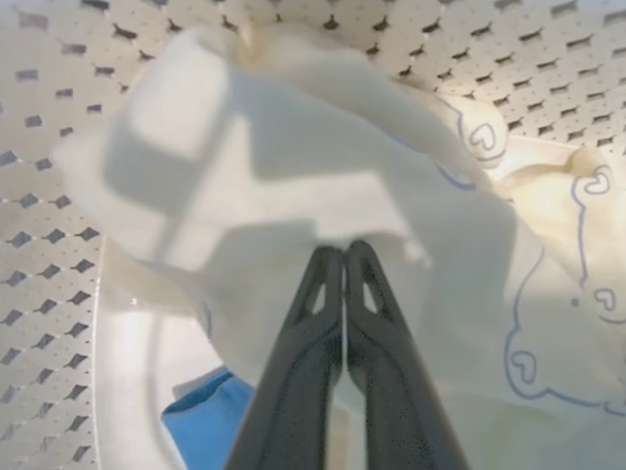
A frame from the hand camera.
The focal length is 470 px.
**Question:** The spot at x=129, y=417 — depth?
A. 0.104 m
B. 0.148 m
C. 0.073 m
D. 0.210 m
**Answer:** D

**Question:** I'd like to know which is nearer the camera: the spot at x=582, y=57 or the spot at x=59, y=456.
A. the spot at x=59, y=456
B. the spot at x=582, y=57
**Answer:** B

**Question:** The spot at x=614, y=20 and the spot at x=472, y=52: how much farther off is the second one?
A. 0.012 m
B. 0.024 m
C. 0.047 m
**Answer:** B

**Question:** I want the one farther from the camera, the spot at x=51, y=458 or the spot at x=614, y=88.
A. the spot at x=614, y=88
B. the spot at x=51, y=458
**Answer:** B

**Question:** Next, the distance between the spot at x=51, y=458 and the spot at x=472, y=52.
A. 0.122 m
B. 0.212 m
C. 0.369 m
**Answer:** B

